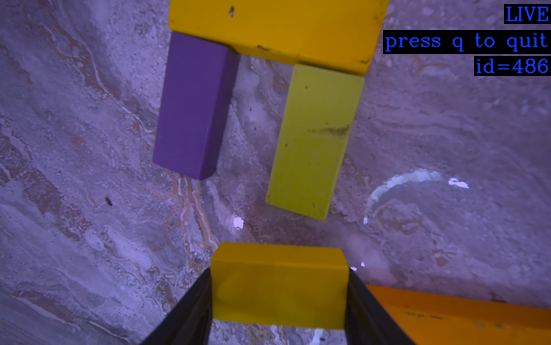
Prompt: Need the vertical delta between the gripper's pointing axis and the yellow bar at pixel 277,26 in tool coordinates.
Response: 10.1 centimeters up

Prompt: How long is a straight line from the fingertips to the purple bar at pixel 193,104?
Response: 8.8 centimeters

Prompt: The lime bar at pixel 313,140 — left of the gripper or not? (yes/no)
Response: no

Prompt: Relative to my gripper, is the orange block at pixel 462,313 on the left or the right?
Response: right

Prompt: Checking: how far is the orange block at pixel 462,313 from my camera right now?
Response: 9.1 centimeters

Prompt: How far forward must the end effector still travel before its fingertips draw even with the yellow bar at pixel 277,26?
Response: 3.3 centimeters

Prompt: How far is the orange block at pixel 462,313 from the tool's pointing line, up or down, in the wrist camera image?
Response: 1.0 centimeters down

